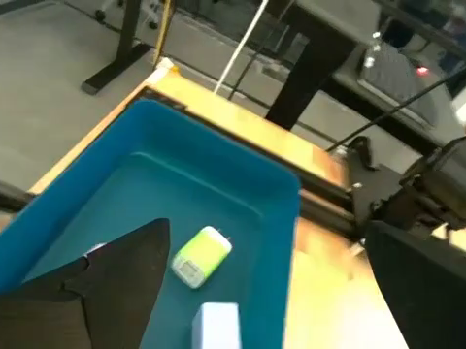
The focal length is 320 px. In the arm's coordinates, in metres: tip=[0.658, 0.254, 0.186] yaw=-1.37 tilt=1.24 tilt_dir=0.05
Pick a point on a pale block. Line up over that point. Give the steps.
Pale block: at (215, 325)
Spot straight below the gripper: below the image
Error right in the image ≈ 0.034 m
Error up in the image ≈ 0.033 m
Image right, in the arm's axes = (cos(yaw), sin(yaw)) = (cos(-1.37), sin(-1.37)) = (0.199, -0.980)
Image up, in the arm's axes = (-sin(yaw), cos(yaw)) = (0.980, 0.199)
Move = error right × image right + error up × image up = 0.034 × (0.199, -0.980) + 0.033 × (0.980, 0.199) = (0.039, -0.027) m
Target = tip + move = (0.658, 0.254) + (0.039, -0.027) = (0.697, 0.227) m
Length of the move = √(0.039² + (-0.027)²) = 0.047 m
Lined up already (within 0.02 m)? 0.047 ≥ 0.02, so no
